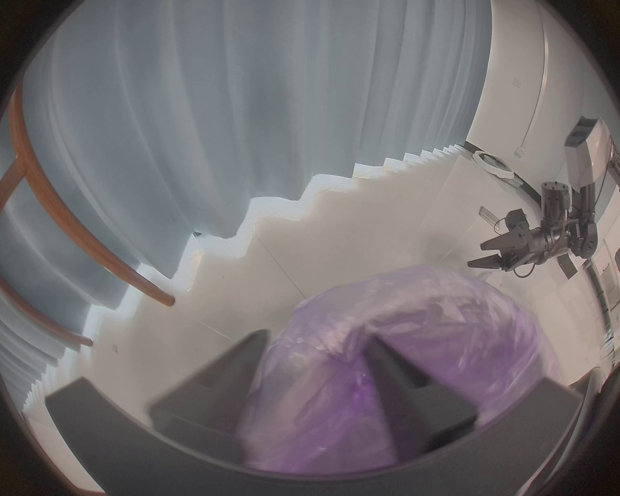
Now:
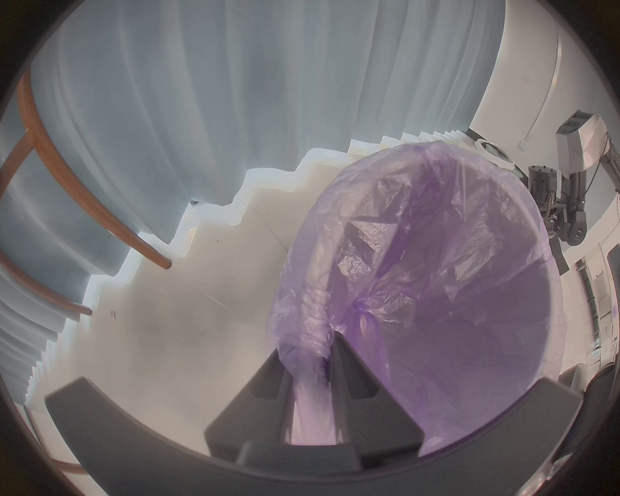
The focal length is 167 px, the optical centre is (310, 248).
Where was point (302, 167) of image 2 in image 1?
[307, 194]
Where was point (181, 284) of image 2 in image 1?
[184, 320]
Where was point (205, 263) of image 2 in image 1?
[209, 298]
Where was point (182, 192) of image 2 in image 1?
[184, 224]
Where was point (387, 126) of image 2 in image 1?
[389, 148]
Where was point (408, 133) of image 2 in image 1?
[409, 153]
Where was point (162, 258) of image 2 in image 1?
[164, 295]
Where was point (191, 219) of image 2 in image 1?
[194, 252]
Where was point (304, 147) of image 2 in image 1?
[308, 174]
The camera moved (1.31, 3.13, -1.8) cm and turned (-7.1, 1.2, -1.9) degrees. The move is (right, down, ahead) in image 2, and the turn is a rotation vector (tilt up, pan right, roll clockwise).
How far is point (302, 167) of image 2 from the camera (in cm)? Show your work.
Match in image 1: (307, 194)
Lens distortion: small
Without the rotation = (307, 194) rotated by (7.1, -1.2, 1.9) degrees = (305, 170)
Shift in x = 305 - 302 = 3 px, too small to triangulate
Depth ~ 55.8 cm
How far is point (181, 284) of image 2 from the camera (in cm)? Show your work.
Match in image 1: (184, 320)
Lens distortion: too large to triangulate
Depth ~ 34.8 cm
